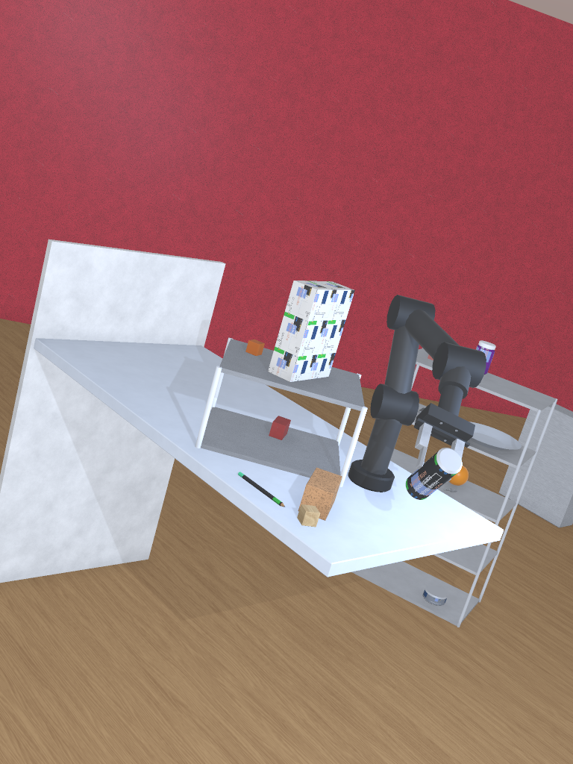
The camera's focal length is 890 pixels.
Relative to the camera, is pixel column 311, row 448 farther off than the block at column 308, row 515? yes
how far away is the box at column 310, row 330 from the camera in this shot That's 6.4 feet.
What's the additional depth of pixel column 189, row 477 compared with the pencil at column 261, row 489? Looks like 6.3 feet.
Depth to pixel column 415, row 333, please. Around 6.4 feet.
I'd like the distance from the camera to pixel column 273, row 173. 17.3 feet or so.
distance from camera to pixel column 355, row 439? 6.4 feet.
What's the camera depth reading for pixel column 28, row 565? It's about 8.8 feet away.
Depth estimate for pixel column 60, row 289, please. I'd say 7.8 feet.
